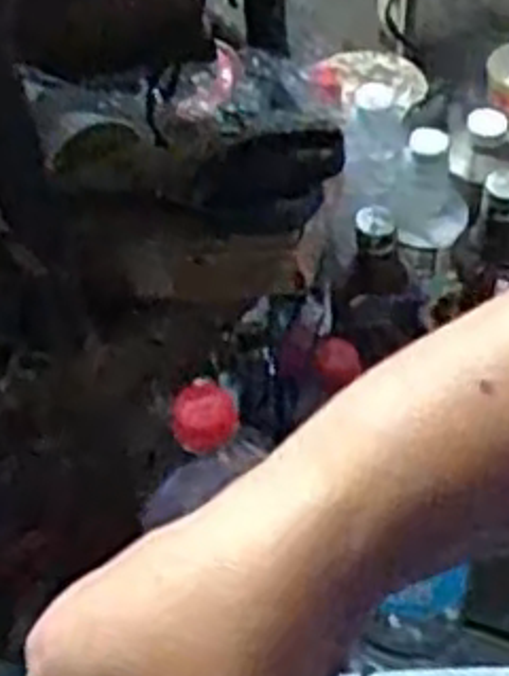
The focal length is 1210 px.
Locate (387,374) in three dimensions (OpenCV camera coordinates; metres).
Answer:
(0.033, 0.009, 0.295)

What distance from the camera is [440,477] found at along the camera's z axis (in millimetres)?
275

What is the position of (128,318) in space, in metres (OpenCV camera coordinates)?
(-0.066, -0.010, 0.651)

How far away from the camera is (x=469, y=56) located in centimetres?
128.2

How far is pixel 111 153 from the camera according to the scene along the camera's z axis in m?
0.71

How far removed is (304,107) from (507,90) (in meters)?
0.34

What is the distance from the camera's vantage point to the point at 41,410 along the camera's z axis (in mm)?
670

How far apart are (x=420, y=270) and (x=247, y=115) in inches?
9.29

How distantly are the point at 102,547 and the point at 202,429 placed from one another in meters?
0.27

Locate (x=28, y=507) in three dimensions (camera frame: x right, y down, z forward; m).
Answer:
(-0.150, 0.114, 0.828)

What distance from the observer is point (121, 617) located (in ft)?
0.94

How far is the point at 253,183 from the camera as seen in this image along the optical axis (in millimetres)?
634

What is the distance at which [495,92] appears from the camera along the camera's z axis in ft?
3.37

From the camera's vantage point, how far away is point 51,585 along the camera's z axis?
0.83 metres

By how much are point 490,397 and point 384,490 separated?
0.03m

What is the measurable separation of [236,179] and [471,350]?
37.1 cm

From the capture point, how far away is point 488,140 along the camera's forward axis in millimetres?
946
